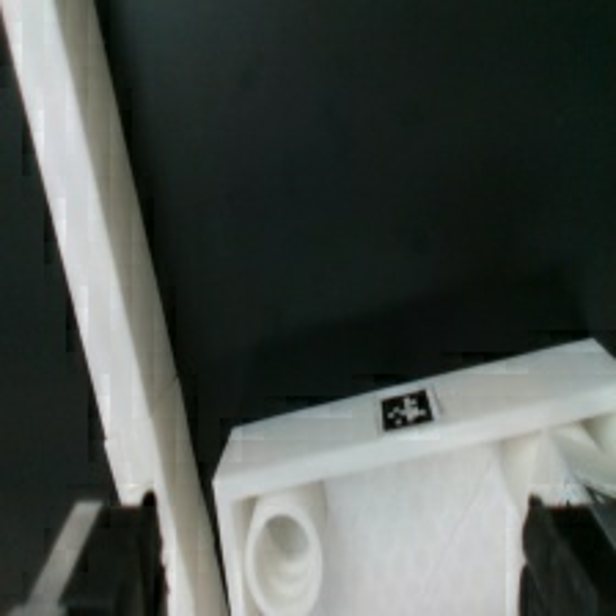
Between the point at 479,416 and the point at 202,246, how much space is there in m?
0.12

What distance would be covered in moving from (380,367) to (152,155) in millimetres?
116

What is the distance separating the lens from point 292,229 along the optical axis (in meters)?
0.19

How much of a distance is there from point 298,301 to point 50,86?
108mm

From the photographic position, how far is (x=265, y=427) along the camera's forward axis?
0.662 feet

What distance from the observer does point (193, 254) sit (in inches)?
7.83

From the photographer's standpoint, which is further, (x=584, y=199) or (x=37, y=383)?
(x=37, y=383)

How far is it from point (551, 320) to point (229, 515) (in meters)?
0.15

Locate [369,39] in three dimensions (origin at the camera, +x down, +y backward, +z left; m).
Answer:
(-0.062, -0.181, -0.024)

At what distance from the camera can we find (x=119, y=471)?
0.18 m

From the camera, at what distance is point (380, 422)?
0.596ft

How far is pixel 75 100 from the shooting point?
0.17m

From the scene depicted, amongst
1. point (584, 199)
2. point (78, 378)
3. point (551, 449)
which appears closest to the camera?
point (551, 449)

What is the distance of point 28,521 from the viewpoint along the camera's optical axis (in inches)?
8.86

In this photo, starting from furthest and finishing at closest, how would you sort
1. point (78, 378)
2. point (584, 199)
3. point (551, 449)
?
point (78, 378) → point (584, 199) → point (551, 449)

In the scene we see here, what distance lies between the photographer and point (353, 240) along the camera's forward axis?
192mm

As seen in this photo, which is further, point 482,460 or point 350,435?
point 482,460

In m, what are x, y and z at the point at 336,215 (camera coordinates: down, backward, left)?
(-0.022, -0.192, -0.011)

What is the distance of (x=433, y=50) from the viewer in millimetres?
180

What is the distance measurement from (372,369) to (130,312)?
0.346ft

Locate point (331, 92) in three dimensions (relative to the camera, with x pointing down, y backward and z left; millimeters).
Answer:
(-51, -185, -8)

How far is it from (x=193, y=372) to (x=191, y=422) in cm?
1.4
